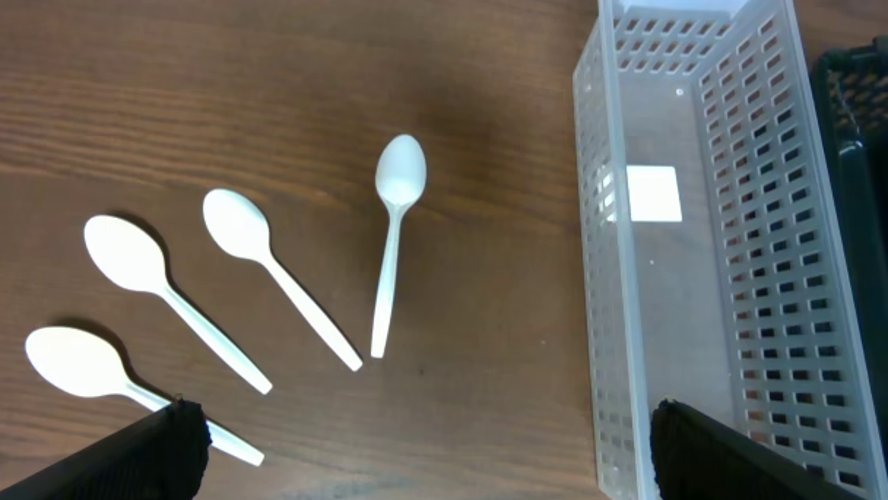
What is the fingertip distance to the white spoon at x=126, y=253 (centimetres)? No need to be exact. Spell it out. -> thirty-one centimetres
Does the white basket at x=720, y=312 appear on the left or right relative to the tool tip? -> right
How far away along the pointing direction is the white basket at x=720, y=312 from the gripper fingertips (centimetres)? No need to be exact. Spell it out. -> twenty-three centimetres
